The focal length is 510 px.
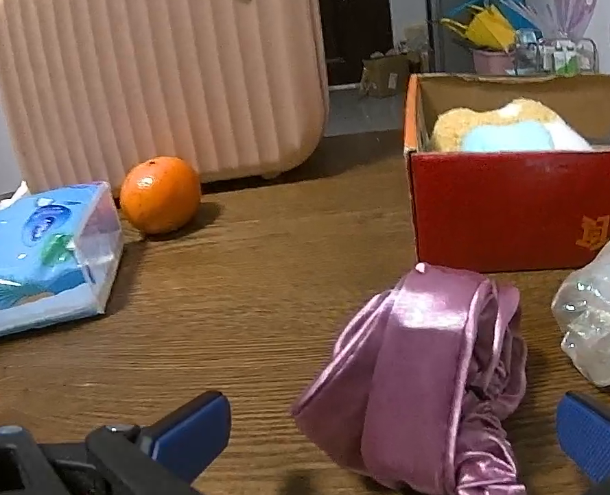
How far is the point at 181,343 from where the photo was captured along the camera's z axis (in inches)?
10.34

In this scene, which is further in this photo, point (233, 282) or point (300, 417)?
point (233, 282)

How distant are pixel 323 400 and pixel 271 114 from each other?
30.9cm

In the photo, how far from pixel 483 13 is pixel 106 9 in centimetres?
245.2

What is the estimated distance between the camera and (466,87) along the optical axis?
0.43 m

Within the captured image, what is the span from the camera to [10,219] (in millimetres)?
309

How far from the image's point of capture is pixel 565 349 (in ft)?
0.62

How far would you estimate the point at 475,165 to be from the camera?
0.767ft

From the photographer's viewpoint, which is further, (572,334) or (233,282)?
(233,282)

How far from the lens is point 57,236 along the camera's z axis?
281mm

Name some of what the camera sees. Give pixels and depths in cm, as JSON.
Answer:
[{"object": "purple satin cloth", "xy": [426, 394], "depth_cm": 12.5}, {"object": "box", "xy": [536, 216], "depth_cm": 24.1}, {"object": "blue tissue pack", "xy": [21, 264], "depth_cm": 27.7}, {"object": "pink suitcase", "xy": [158, 51], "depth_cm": 38.8}]

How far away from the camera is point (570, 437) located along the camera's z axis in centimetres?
11.8

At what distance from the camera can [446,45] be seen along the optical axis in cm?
270.2

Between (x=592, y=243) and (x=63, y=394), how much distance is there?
29.0cm

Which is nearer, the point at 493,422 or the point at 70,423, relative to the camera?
the point at 493,422

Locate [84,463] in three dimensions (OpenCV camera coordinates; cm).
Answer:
(-4.5, 4.1, 8.8)

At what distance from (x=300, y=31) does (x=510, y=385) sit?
0.32 m

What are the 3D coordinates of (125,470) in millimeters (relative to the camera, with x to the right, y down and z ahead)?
(-33, 38, 81)
